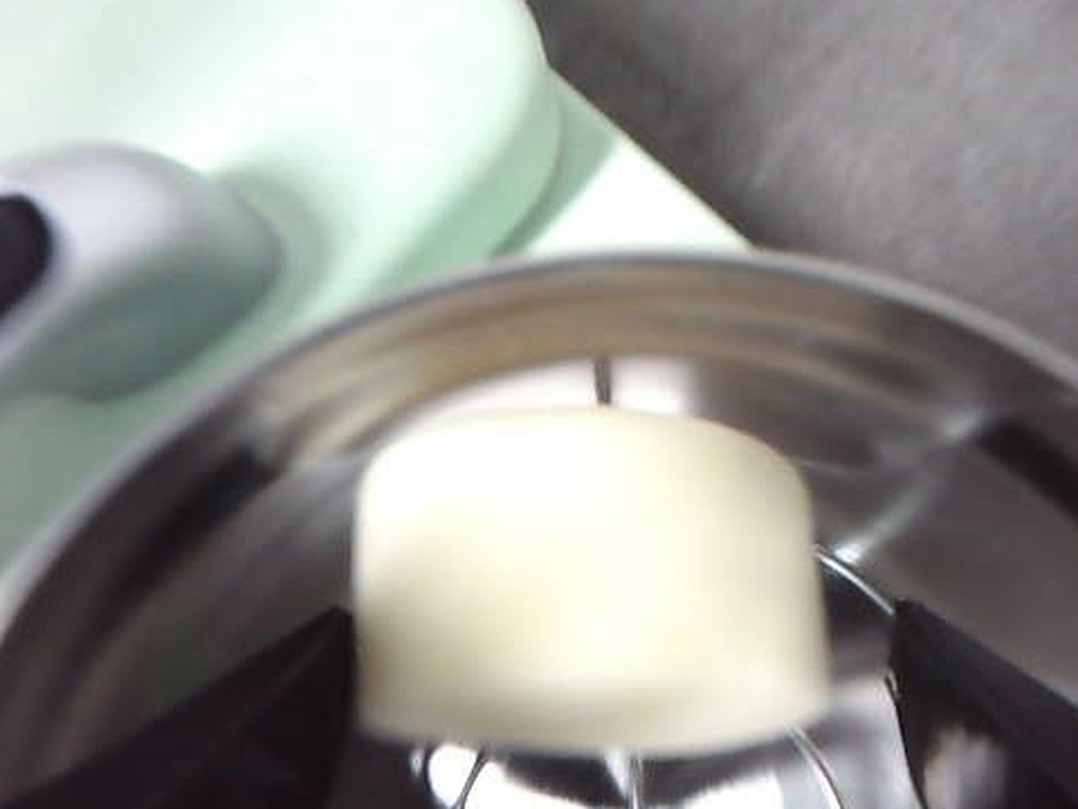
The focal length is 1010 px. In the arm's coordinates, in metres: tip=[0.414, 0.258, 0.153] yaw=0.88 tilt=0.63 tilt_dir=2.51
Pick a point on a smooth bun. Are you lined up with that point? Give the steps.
Smooth bun: at (585, 569)
Going straight down, the gripper lands at: (630, 639)
Gap right in the image: about -0.004 m
Gap up in the image: about 0.007 m
Image right, in the arm's axes = (cos(yaw), sin(yaw)) = (cos(0.88), sin(0.88)) = (0.637, 0.771)
Image up, in the arm's axes = (-sin(yaw), cos(yaw)) = (-0.771, 0.637)
Move = gap right * image right + gap up * image up = -0.004 * (0.637, 0.771) + 0.007 * (-0.771, 0.637) = (-0.008, 0.001) m
New position = tip + move = (0.414, 0.258) + (-0.008, 0.001) = (0.406, 0.259) m
Length of the move = sqrt((-0.008)^2 + 0.001^2) = 0.008 m
Lined up (within 0.02 m)? 0.008 < 0.02, so yes
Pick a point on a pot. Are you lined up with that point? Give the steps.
Pot: at (784, 300)
Going straight down, the gripper lands at: (630, 639)
Gap right in the image: about 0.017 m
Gap up in the image: about 0.036 m
Image right, in the arm's axes = (cos(yaw), sin(yaw)) = (cos(0.88), sin(0.88)) = (0.637, 0.771)
Image up, in the arm's axes = (-sin(yaw), cos(yaw)) = (-0.771, 0.637)
Move = gap right * image right + gap up * image up = 0.017 * (0.637, 0.771) + 0.036 * (-0.771, 0.637) = (-0.017, 0.036) m
New position = tip + move = (0.414, 0.258) + (-0.017, 0.036) = (0.397, 0.294) m
Length of the move = sqrt((-0.017)^2 + 0.036^2) = 0.040 m
Lined up (within 0.02 m)? 0.040 >= 0.02, so no
